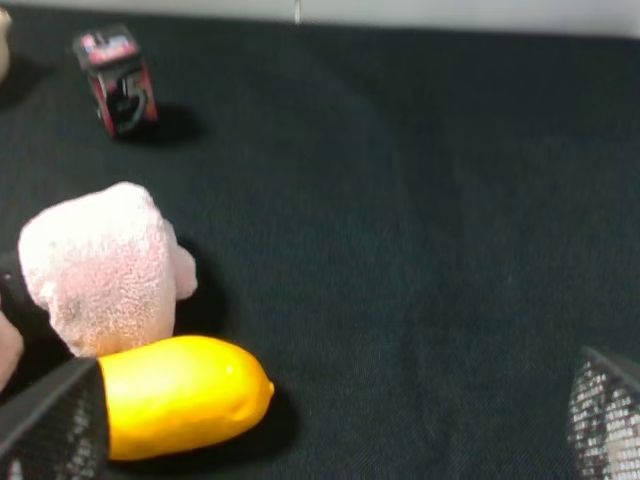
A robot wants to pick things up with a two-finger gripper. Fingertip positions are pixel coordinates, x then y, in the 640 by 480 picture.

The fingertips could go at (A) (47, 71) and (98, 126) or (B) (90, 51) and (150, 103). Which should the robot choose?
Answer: B

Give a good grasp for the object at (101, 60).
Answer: [[72, 91], [153, 64]]

